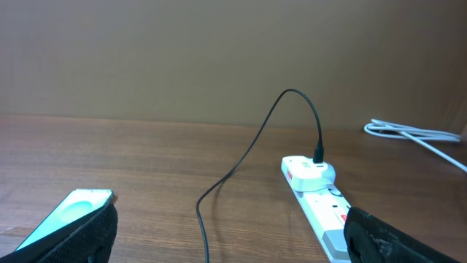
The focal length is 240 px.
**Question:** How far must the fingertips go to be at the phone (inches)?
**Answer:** The gap between the jaw tips and the phone is about 13.7 in.

